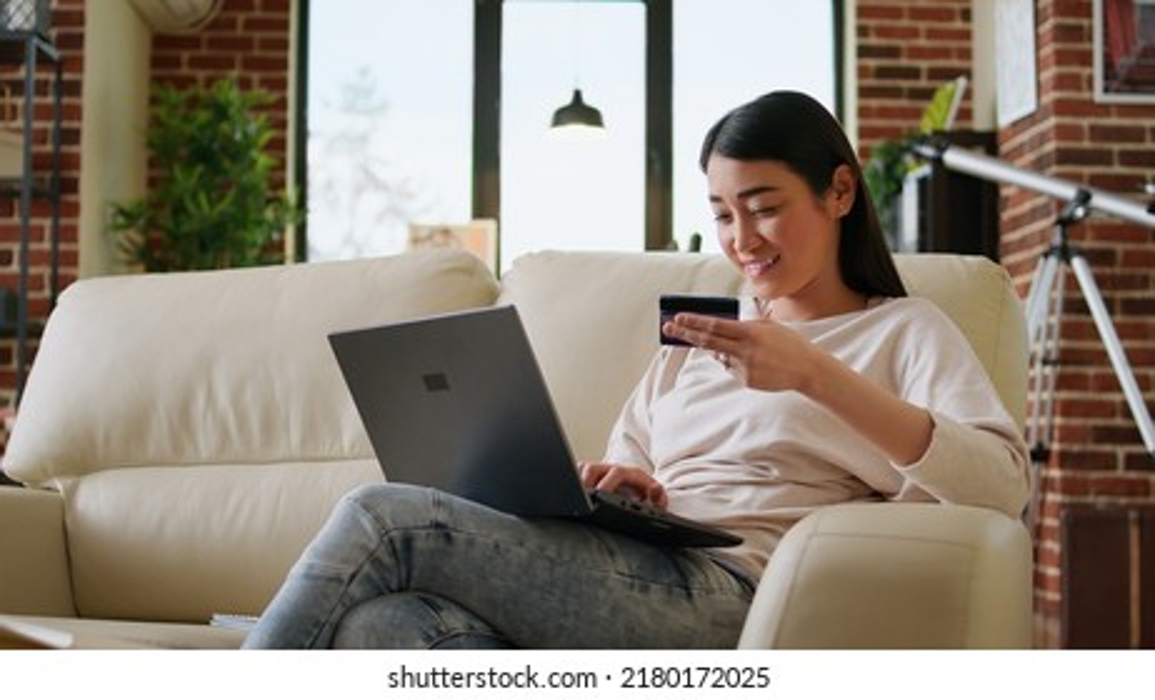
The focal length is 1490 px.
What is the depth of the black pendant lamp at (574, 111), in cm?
556.2
